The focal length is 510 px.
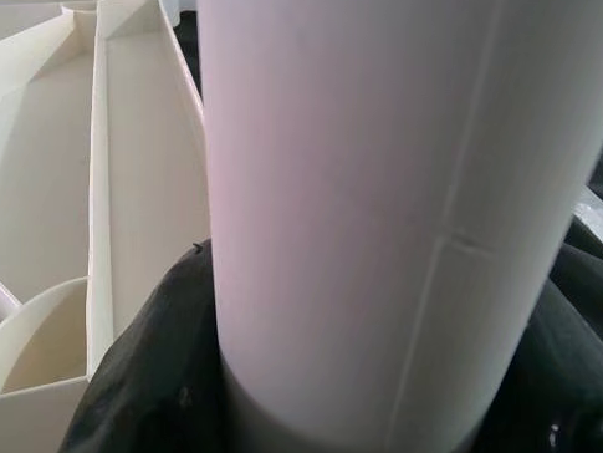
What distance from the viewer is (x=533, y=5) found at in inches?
1.71

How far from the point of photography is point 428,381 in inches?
2.16

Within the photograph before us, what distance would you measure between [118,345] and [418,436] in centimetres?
3.7

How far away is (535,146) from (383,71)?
0.059 feet

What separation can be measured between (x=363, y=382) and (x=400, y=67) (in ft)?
0.11

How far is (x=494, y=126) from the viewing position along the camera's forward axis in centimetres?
4.9

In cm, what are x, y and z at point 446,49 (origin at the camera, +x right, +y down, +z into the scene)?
(1.3, -1.6, 4.5)

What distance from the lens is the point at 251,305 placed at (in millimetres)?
56

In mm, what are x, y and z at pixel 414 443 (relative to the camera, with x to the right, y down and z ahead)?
(13, 25, 59)

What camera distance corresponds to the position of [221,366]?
0.209ft

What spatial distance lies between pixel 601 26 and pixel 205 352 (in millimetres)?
53

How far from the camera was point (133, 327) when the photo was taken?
6.5cm

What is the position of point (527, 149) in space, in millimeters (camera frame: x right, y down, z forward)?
(23, -8, 52)

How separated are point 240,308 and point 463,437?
32 mm

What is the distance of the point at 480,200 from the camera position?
0.175 ft

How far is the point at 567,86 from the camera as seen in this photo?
0.05m

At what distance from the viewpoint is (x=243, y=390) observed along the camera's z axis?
2.43 inches
